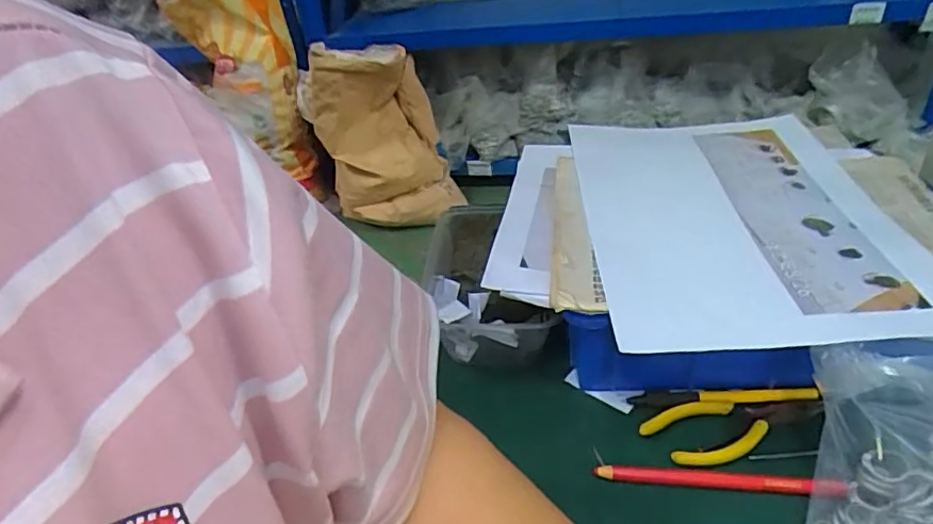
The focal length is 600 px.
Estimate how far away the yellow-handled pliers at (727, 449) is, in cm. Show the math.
Edge pixels: (652, 416), (810, 416)
Real span parallel to the image plane: about 10.7 cm
Span in the image = 810 - 652 = 158 px
Distance = focal length * real span / span in the image = 600 * 10.7 / 158 = 40.6 cm
